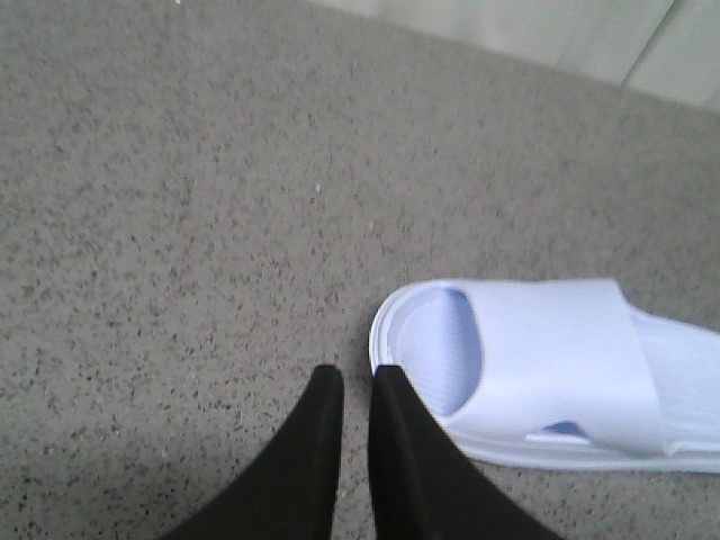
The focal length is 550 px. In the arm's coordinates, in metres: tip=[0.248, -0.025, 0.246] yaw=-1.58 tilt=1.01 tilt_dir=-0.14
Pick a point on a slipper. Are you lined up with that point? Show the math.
Slipper: at (548, 374)
Spot straight below the gripper: (274, 529)
Offset right in the image ≈ 0.111 m
Offset up in the image ≈ 0.061 m
Image right, in the arm's axes = (cos(yaw), sin(yaw)) = (cos(-1.58), sin(-1.58)) = (-0.009, -1.000)
Image up, in the arm's axes = (-sin(yaw), cos(yaw)) = (1.000, -0.009)
Move = offset right × image right + offset up × image up = 0.111 × (-0.009, -1.000) + 0.061 × (1.000, -0.009) = (0.060, -0.112) m
New position = tip + move = (0.248, -0.025) + (0.060, -0.112) = (0.308, -0.137) m
Distance to move = √(0.060² + (-0.112)²) = 0.127 m
Lined up (within 0.02 m)? 0.127 ≥ 0.02, so no
